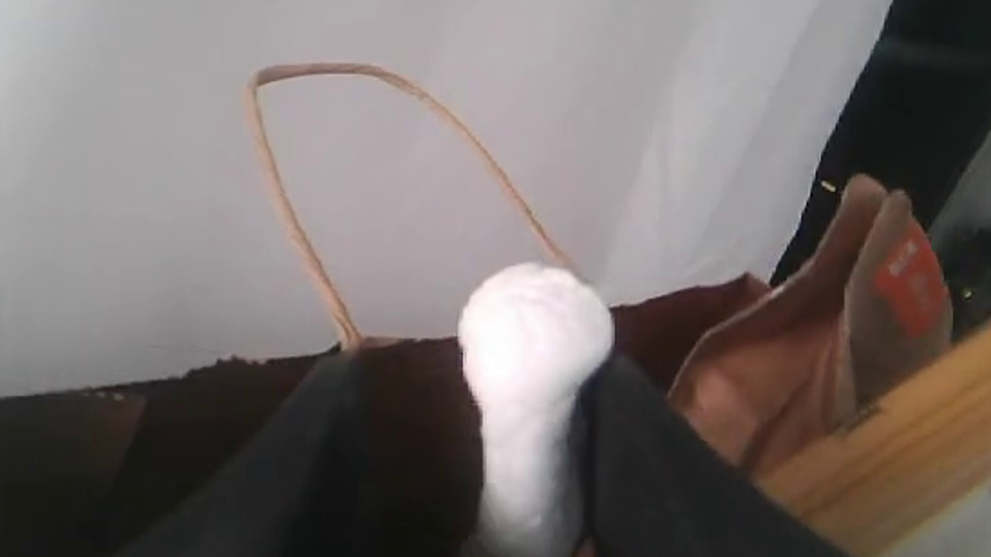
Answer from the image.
the brown paper bag at pixel (89, 411) side relative to gripper (left/right): left
the brown paper bag at pixel (89, 411) along-axis offset from the gripper tips: 19 millimeters
